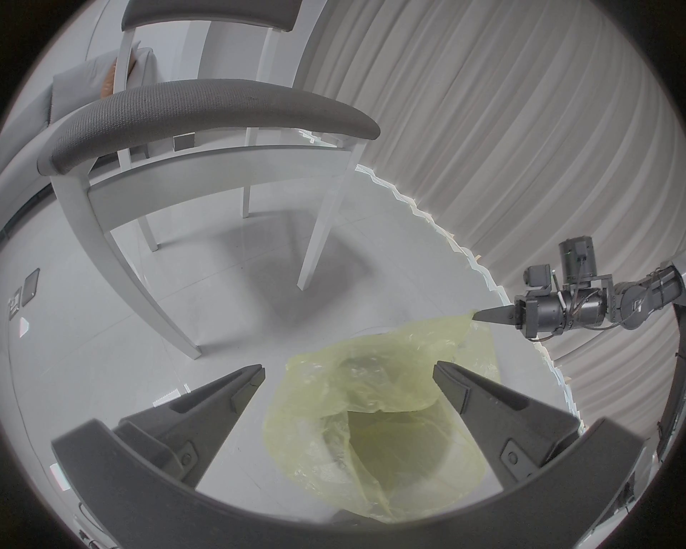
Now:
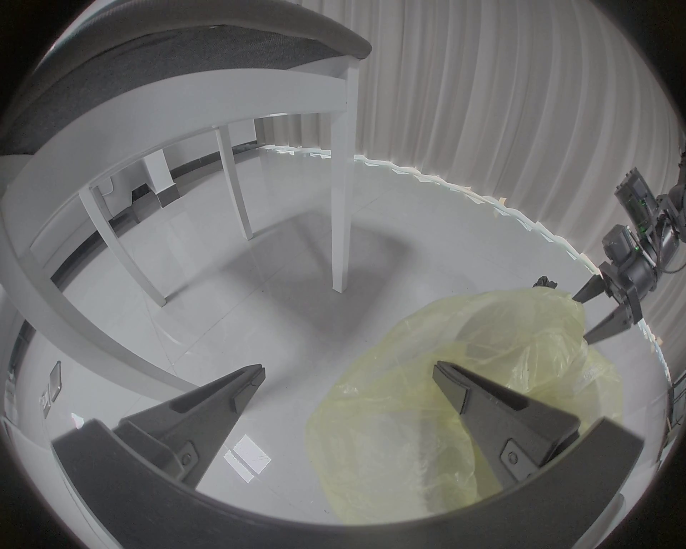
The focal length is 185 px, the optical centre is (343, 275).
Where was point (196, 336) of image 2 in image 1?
[177, 287]
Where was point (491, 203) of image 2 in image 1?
[466, 255]
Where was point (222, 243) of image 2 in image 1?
[219, 213]
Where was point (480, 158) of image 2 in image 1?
[471, 214]
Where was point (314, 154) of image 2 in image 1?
hidden
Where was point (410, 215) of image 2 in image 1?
[387, 243]
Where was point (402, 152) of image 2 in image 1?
[408, 182]
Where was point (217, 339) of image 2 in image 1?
[194, 295]
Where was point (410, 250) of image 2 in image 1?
[372, 274]
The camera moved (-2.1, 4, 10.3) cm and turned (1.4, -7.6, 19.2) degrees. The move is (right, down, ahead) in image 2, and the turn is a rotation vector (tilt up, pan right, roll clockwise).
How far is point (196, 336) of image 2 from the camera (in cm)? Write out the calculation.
In image 1: (177, 287)
Lens distortion: too large to triangulate
Depth by eye ≈ 33.6 cm
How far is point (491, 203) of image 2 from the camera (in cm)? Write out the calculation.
In image 1: (466, 255)
Lens distortion: too large to triangulate
Depth by eye ≈ 92.8 cm
